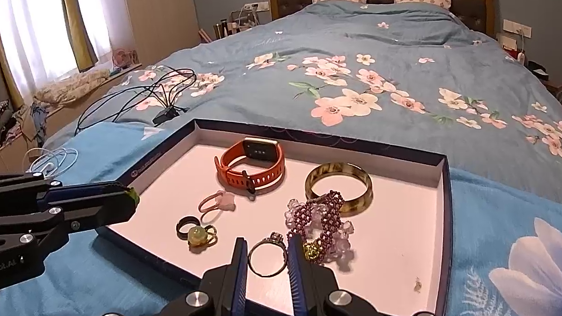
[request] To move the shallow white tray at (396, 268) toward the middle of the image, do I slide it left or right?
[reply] left
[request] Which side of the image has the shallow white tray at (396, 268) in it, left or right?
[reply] right
